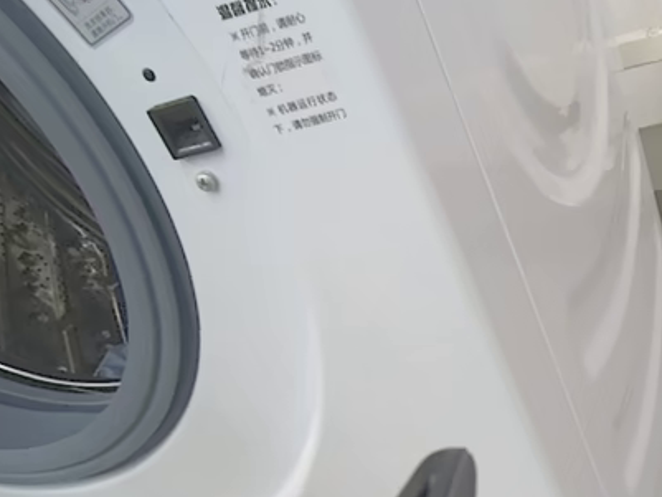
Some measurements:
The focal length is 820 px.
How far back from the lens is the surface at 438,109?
around 32.6 cm
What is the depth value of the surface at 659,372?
around 58.4 cm
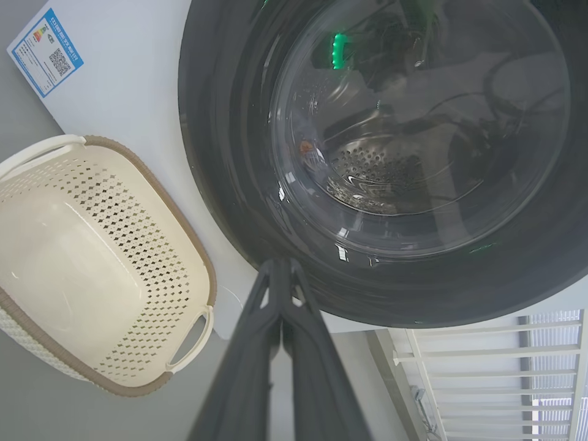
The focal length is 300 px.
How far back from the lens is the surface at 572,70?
around 24.8 cm
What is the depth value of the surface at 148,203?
around 44.0 cm
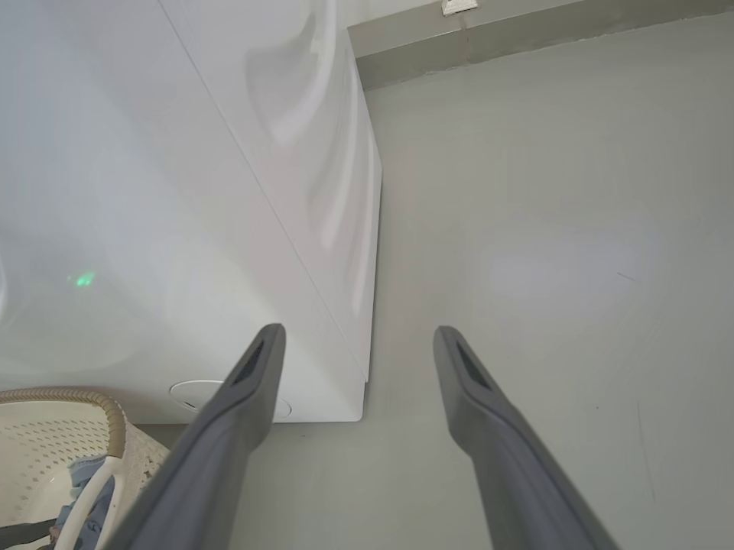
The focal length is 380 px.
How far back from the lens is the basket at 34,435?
around 37.4 cm
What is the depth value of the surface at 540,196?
around 49.7 cm
